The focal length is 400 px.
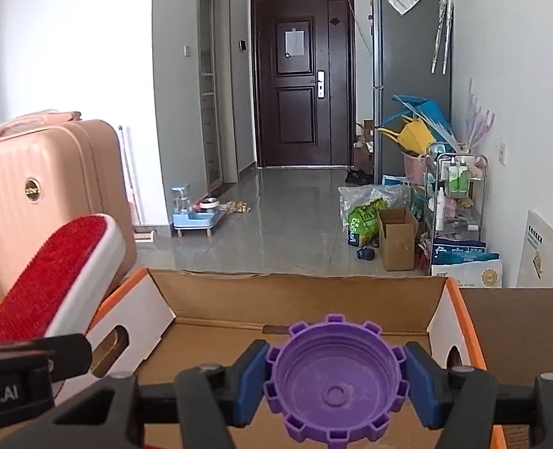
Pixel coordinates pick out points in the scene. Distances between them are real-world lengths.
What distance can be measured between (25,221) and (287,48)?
436.1 cm

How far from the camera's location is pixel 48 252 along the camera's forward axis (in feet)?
0.659

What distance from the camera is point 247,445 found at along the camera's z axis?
0.279m

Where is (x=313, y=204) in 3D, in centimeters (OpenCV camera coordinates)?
(30.7, -16.5, 340.7)

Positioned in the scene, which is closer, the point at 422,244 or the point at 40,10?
the point at 422,244

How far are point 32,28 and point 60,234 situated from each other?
3355 millimetres

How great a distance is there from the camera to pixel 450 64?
2.484 m

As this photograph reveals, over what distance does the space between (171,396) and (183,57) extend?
322.8 cm

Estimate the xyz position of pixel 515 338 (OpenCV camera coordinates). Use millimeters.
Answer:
(248, 119, 359)

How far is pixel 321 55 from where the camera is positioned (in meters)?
4.232

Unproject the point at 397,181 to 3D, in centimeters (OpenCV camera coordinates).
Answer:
(82.6, -30.2, 268.7)

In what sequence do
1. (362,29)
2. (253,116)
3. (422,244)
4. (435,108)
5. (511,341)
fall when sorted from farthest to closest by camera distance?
1. (253,116)
2. (362,29)
3. (435,108)
4. (422,244)
5. (511,341)

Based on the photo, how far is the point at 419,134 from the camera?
233.5 cm

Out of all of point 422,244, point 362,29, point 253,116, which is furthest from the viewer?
point 253,116

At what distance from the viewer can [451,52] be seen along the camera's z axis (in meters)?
2.449

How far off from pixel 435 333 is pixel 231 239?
250.5 centimetres

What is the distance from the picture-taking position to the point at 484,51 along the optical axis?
1.703 meters

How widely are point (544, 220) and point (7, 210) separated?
1.357m

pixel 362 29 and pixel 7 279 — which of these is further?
pixel 362 29

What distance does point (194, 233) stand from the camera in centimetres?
297.3

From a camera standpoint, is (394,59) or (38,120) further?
(394,59)

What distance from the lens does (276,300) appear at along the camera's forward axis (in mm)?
409

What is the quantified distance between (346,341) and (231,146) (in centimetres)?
391.9
